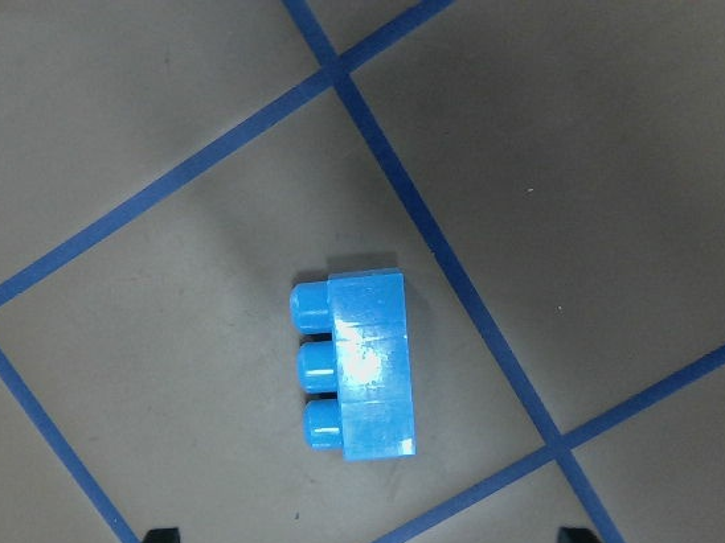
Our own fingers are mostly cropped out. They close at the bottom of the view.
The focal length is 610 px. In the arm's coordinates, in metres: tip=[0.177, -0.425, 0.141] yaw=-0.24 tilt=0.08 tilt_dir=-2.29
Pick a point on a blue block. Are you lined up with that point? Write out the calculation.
Blue block: pixel (357, 307)
Spot straight below the gripper: (361, 397)
Gap right in the picture: about -0.001 m
Gap up in the picture: about 0.043 m
Picture right, in the arm's axes = (cos(yaw), sin(yaw)) = (cos(-0.24), sin(-0.24)) = (0.971, -0.238)
Picture up, in the arm's axes = (-sin(yaw), cos(yaw)) = (0.238, 0.971)
Move = gap right * picture right + gap up * picture up = -0.001 * (0.971, -0.238) + 0.043 * (0.238, 0.971) = (0.009, 0.042) m
New position = tip + move = (0.177, -0.425) + (0.009, 0.042) = (0.186, -0.383) m
Length of the move = sqrt(0.009^2 + 0.042^2) = 0.043 m
Lined up (within 0.02 m)? 0.043 >= 0.02, so no
